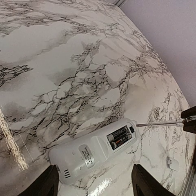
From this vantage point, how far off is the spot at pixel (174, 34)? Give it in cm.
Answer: 51.9cm.
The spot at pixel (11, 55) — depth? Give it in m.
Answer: 0.165m.
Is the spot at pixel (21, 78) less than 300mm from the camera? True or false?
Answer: True.
